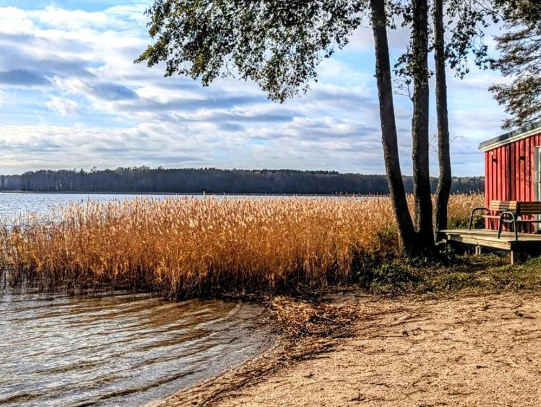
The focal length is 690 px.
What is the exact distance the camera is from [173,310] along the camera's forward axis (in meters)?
13.0

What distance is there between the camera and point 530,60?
31.8m

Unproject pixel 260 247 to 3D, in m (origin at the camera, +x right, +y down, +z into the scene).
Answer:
(-0.23, 0.95, 15.27)

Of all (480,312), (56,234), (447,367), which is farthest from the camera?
(56,234)

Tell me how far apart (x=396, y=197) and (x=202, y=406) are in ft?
33.6

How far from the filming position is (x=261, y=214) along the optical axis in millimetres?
18412

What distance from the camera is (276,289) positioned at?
48.3 feet

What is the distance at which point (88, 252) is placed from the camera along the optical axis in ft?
54.4

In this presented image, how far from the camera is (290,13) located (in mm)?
15603

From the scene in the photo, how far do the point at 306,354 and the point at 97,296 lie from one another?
7319mm

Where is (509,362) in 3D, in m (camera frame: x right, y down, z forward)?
(2.45, 1.63, 7.44)

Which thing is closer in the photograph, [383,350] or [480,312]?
[383,350]

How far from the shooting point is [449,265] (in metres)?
15.3

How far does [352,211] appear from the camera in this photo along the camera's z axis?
21.8m

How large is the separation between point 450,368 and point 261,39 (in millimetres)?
10684

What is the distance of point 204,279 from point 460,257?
5.92 m

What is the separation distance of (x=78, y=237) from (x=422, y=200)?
839 centimetres

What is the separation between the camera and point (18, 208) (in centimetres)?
5983

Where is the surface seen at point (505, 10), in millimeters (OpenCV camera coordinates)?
(5410, -4466, 16030)

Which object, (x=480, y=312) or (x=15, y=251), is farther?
(x=15, y=251)

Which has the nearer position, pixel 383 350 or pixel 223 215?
pixel 383 350

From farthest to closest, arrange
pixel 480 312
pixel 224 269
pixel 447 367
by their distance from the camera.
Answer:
1. pixel 224 269
2. pixel 480 312
3. pixel 447 367

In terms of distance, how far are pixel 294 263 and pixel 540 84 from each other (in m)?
21.0
